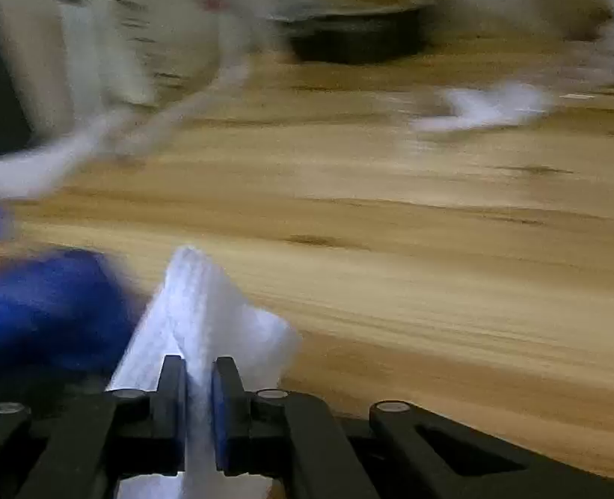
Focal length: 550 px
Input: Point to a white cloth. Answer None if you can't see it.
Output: 202,322
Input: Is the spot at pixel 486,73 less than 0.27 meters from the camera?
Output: no
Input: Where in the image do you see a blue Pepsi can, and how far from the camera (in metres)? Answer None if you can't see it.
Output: None
